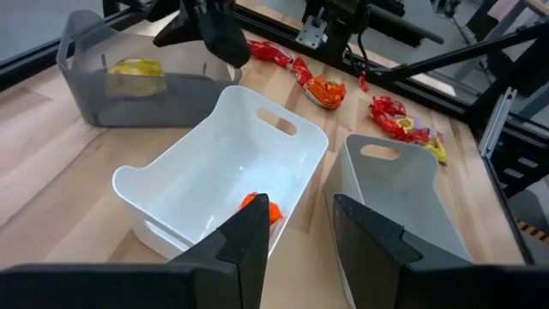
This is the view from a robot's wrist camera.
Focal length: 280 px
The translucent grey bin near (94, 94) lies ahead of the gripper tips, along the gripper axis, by 8.1 in.
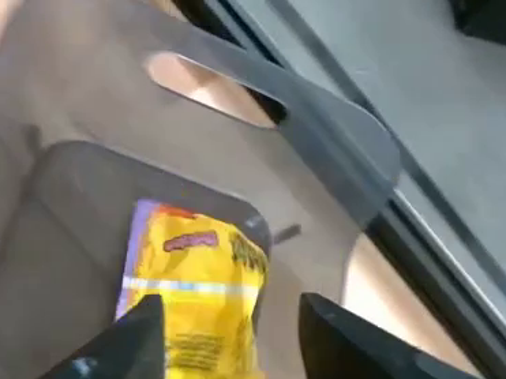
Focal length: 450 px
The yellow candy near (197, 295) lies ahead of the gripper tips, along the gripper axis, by 2.8 in.
